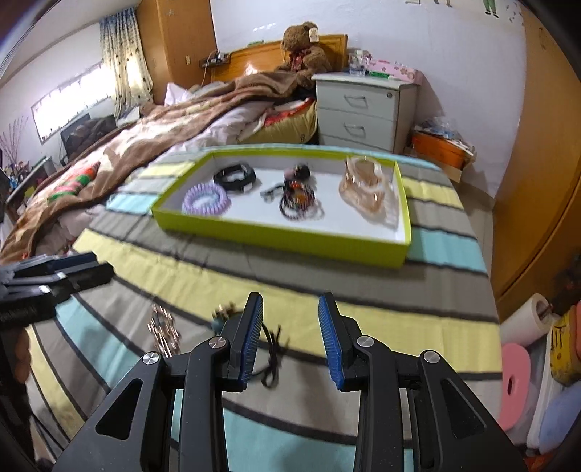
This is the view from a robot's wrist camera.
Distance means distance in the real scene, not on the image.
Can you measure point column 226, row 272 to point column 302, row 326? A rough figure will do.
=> 0.09 m.
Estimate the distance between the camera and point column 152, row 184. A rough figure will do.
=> 0.34 m.
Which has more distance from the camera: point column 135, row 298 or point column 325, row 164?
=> Point column 325, row 164.
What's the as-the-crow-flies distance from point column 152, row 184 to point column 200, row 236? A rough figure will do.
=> 0.21 m.
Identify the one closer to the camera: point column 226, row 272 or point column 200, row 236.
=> Point column 226, row 272.
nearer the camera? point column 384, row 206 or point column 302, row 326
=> Point column 302, row 326.
